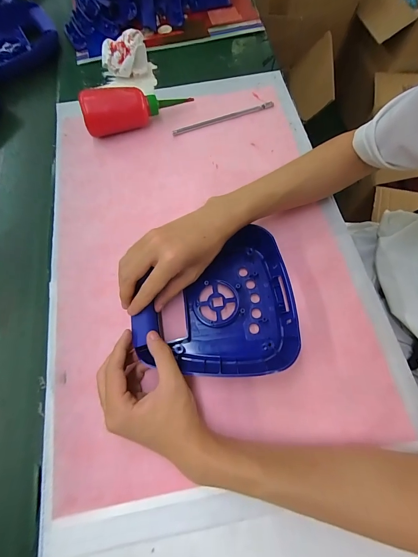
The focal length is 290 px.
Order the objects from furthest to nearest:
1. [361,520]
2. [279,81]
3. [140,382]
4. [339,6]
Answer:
[339,6], [279,81], [140,382], [361,520]

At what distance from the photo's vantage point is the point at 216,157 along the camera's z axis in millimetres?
432

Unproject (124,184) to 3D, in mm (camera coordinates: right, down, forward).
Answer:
(-125, -142, 411)

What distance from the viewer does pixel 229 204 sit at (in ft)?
1.05

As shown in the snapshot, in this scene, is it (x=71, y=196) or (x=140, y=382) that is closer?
(x=140, y=382)

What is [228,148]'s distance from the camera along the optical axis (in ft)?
1.44

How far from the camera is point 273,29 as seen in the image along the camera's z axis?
3.107 feet

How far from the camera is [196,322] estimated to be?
1.155 feet

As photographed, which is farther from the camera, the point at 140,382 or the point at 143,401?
the point at 140,382

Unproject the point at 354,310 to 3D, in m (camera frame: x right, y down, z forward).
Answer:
(0.174, 0.034, 0.360)

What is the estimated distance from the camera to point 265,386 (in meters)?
0.34

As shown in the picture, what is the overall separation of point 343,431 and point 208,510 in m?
0.15

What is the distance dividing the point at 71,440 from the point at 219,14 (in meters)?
0.75

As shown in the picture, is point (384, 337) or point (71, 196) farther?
point (71, 196)

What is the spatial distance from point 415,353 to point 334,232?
0.20 meters

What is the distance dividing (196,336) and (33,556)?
0.827 feet

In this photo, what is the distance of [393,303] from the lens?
40.5 cm

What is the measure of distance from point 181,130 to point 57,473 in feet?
1.52

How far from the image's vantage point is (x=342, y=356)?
1.149ft

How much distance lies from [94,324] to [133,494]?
0.577ft

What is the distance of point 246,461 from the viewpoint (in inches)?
10.69

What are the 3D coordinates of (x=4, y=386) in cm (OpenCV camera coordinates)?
(-23.7, 12.1, 34.6)

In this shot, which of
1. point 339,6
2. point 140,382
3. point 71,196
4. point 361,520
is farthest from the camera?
point 339,6
